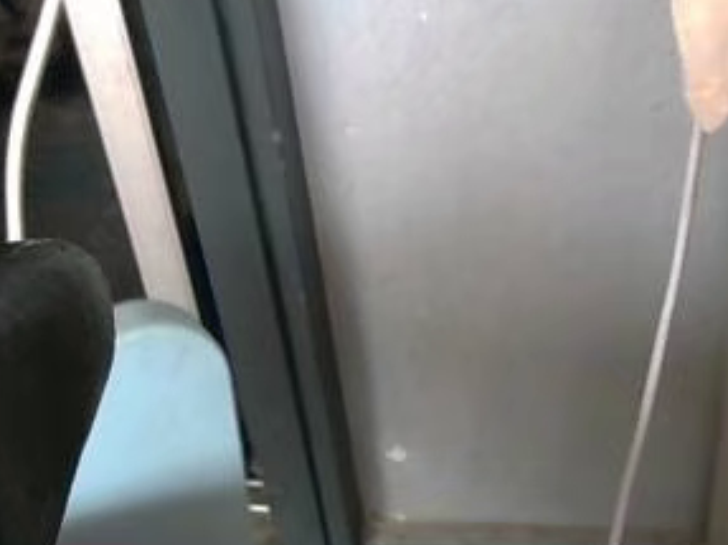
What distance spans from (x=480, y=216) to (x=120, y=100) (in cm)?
27.6

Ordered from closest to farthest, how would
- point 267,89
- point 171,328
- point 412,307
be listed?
point 171,328 < point 267,89 < point 412,307

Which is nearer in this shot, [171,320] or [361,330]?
[171,320]

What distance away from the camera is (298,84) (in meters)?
0.73

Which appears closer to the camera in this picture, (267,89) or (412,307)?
(267,89)

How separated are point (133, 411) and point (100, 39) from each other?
1.201ft

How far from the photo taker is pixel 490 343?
836 millimetres

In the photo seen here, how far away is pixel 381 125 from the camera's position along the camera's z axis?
0.74m

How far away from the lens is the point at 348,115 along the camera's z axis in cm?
74.3

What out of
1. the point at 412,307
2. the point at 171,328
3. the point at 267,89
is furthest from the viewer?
the point at 412,307

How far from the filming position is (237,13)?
666 mm

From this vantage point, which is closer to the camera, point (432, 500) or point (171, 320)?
point (171, 320)

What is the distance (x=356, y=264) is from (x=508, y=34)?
22.5 centimetres

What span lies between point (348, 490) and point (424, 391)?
11.6 centimetres

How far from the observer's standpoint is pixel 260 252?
76.6 centimetres

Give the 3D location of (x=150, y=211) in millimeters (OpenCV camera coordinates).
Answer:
(-163, -46, 784)

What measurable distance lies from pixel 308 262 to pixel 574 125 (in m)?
0.22

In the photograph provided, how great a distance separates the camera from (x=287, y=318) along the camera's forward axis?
80.4 centimetres

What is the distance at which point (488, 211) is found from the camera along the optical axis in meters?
0.77

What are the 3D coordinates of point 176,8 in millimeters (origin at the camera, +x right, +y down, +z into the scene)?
(-121, -169, 654)

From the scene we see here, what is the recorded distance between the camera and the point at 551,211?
76.1cm

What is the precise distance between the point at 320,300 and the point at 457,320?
11.2 centimetres

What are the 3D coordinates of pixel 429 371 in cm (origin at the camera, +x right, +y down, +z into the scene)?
(5.5, 8.3, 85.9)
